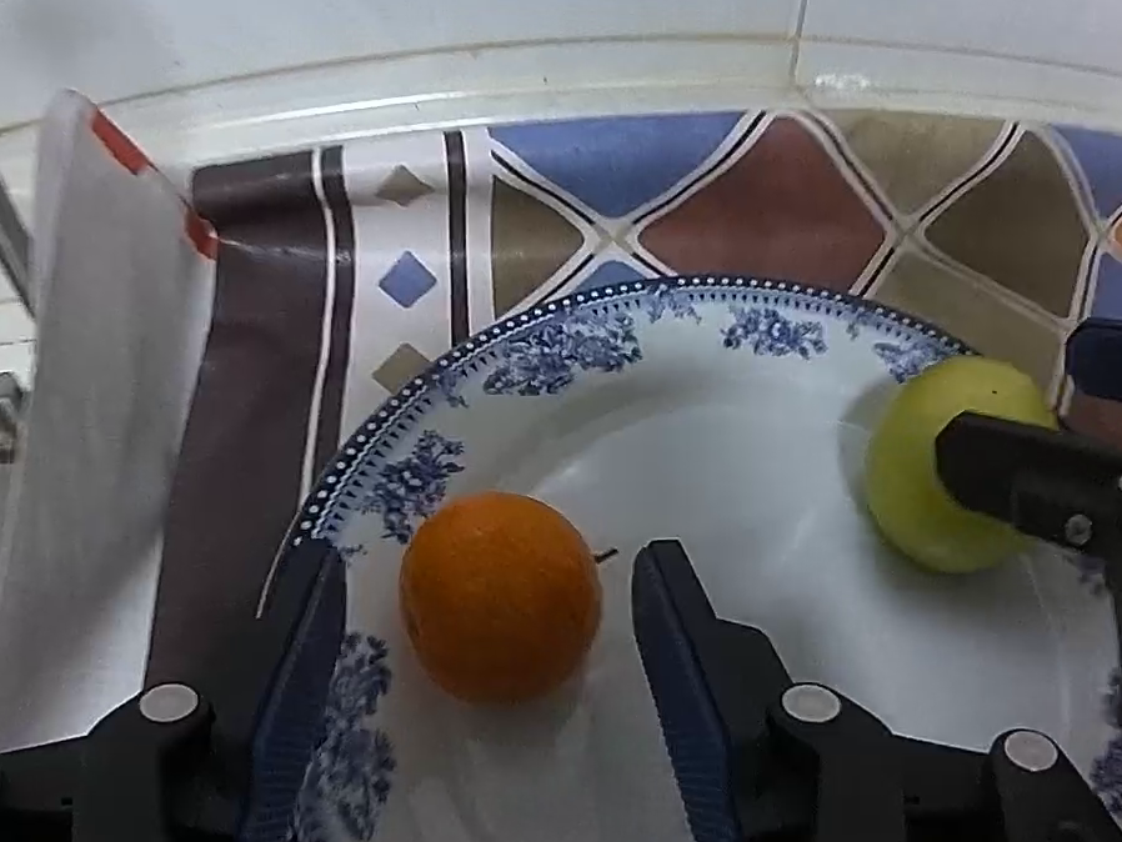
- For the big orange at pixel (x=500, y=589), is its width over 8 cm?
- no
